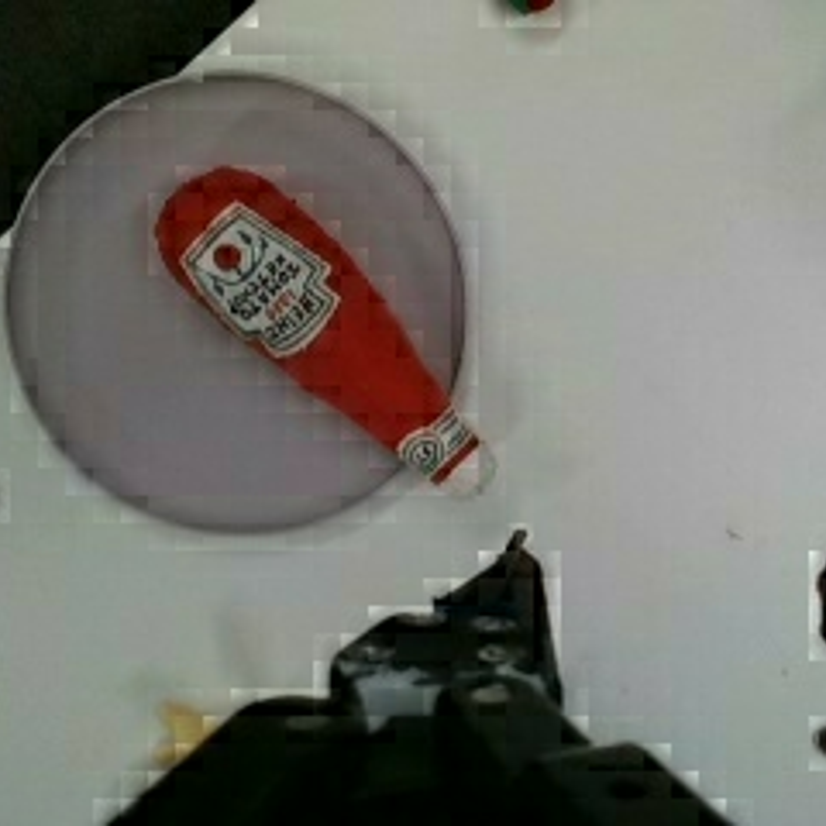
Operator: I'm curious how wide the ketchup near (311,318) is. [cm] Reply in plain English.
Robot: The physical width of the ketchup near (311,318) comes out to 5.9 cm.
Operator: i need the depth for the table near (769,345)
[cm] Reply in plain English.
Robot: The camera is separated from the table near (769,345) by 58.2 cm.
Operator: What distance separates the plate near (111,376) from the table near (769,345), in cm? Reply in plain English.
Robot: In the real scene, the plate near (111,376) and the table near (769,345) are separated by 35.2 cm, point to point.
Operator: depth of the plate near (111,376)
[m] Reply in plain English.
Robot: Relative to the camera, the plate near (111,376) sits at a depth of 0.559 m.
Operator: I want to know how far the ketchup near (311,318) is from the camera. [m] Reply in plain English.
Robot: In camera coordinates, the ketchup near (311,318) has a depth of 0.529 m.
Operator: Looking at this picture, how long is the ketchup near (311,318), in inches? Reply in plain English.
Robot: The overall length of the ketchup near (311,318) works out to 8.5 in.
